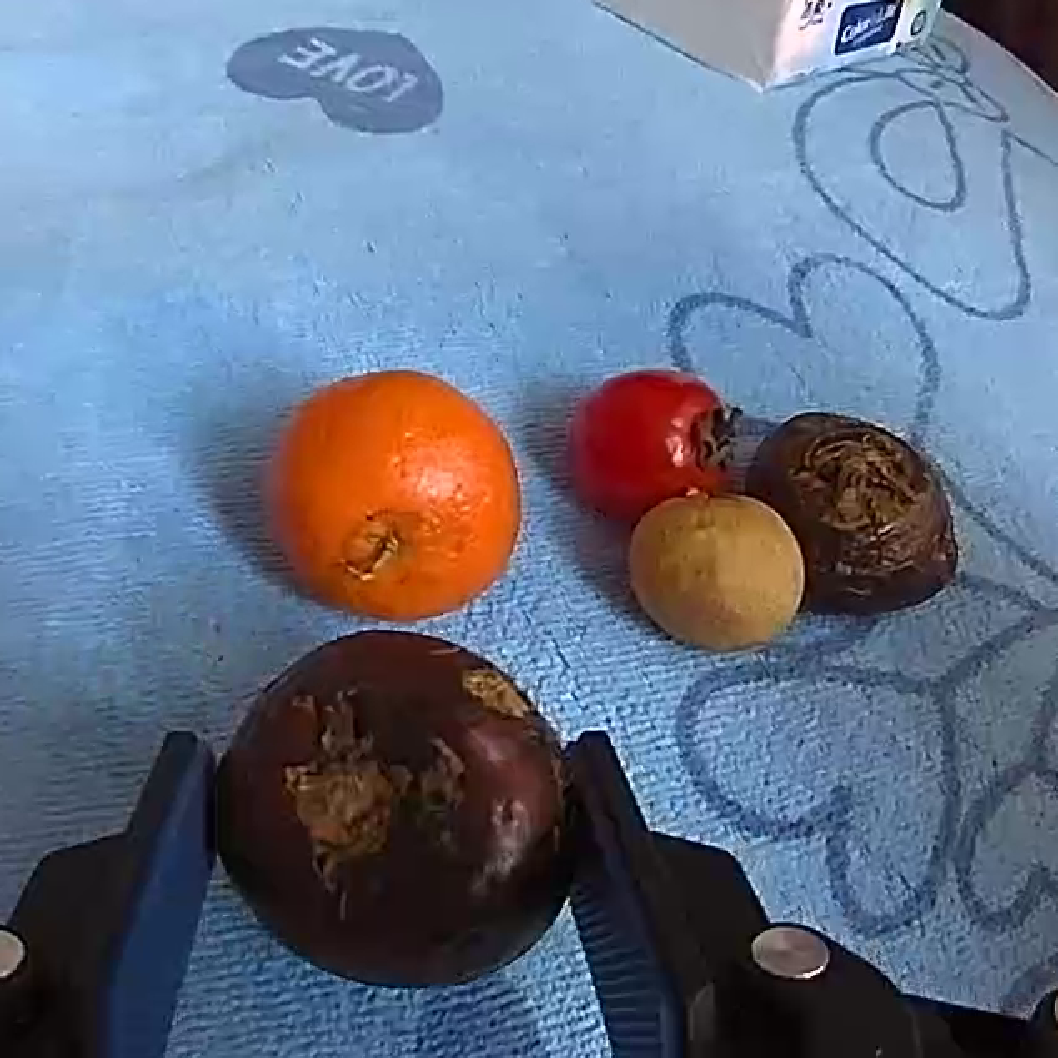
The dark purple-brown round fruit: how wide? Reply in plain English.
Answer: The real-world width of the dark purple-brown round fruit is close to 39 millimeters.
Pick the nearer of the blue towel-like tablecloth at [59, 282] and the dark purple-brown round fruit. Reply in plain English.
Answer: Measured from the camera, the closer of the blue towel-like tablecloth and the dark purple-brown round fruit is the dark purple-brown round fruit.
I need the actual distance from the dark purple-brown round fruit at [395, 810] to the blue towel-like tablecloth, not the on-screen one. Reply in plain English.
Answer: The dark purple-brown round fruit and the blue towel-like tablecloth are 156 millimeters apart.
